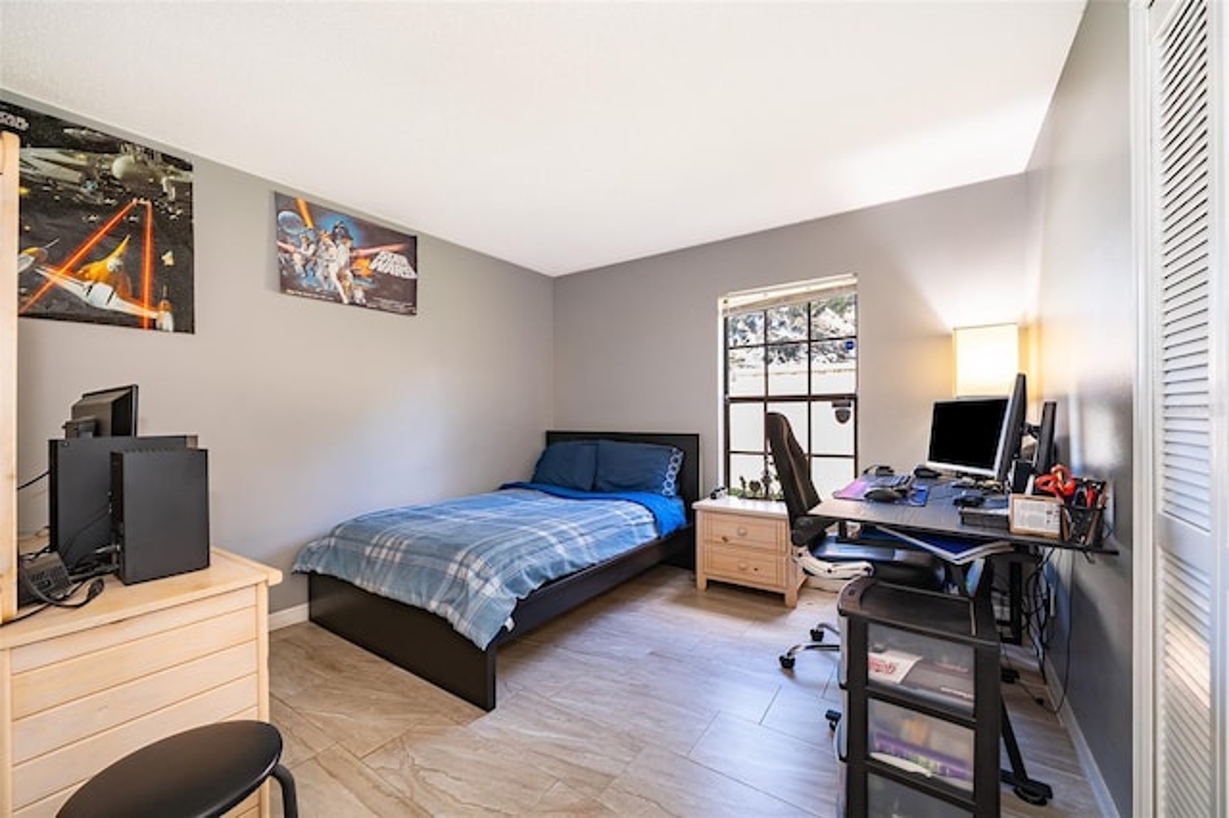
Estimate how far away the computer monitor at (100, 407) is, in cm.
157.1
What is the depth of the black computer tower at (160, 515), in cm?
127.3
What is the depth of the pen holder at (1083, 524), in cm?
132.5
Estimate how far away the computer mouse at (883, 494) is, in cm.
191.3
